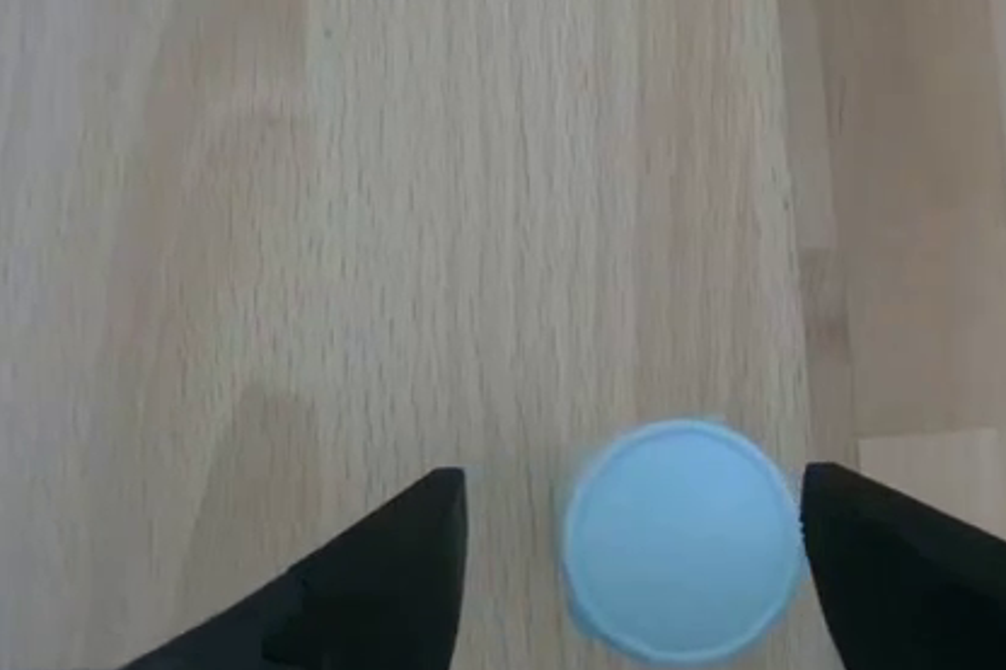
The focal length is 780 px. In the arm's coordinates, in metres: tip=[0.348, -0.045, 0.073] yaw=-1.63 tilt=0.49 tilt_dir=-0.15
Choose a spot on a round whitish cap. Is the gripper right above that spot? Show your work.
Round whitish cap: at (683, 540)
Where the gripper would land: (648, 500)
Offset right in the image ≈ 0.000 m
Offset up in the image ≈ -0.003 m
Image right, in the arm's axes = (cos(yaw), sin(yaw)) = (cos(-1.63), sin(-1.63)) = (-0.059, -0.998)
Image up, in the arm's axes = (-sin(yaw), cos(yaw)) = (0.998, -0.059)
Move = offset right × image right + offset up × image up = 0.000 × (-0.059, -0.998) + (-0.003) × (0.998, -0.059) = (-0.003, 0.000) m
Target = tip + move = (0.348, -0.045) + (-0.003, 0.000) = (0.345, -0.045) m
Distance to move = √((-0.003)² + 0.000²) = 0.003 m
Lined up (within 0.02 m)? 0.003 < 0.02, so yes
